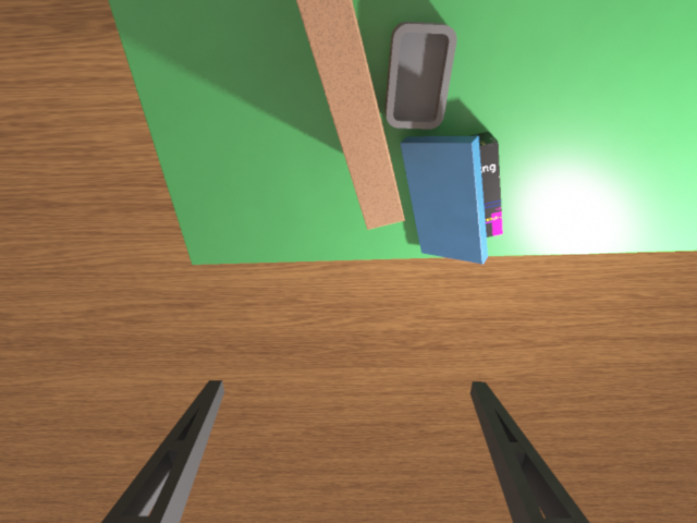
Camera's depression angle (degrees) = 54°
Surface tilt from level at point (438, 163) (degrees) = 36°
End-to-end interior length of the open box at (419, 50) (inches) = 3.5 in
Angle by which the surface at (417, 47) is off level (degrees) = 0°
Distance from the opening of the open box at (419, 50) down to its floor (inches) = 0.6 in
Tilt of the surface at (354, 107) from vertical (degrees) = 90°
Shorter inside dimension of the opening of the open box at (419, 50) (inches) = 2.0 in
